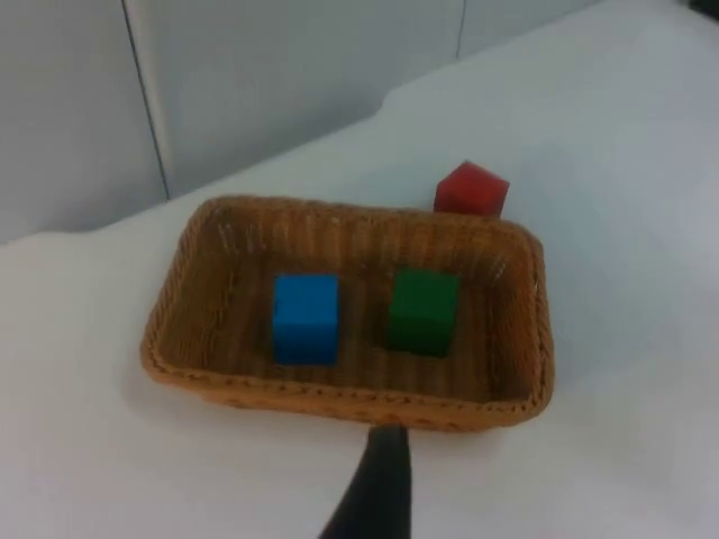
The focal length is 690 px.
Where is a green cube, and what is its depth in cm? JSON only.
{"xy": [420, 328], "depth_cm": 52.7}
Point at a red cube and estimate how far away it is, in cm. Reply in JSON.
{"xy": [470, 190], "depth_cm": 63.3}
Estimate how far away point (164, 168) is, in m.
0.685
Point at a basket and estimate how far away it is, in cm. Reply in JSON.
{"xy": [208, 331], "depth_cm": 55.7}
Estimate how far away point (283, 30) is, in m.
0.672
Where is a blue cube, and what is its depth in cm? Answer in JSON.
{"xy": [306, 298], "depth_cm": 52.3}
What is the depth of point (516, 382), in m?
0.514
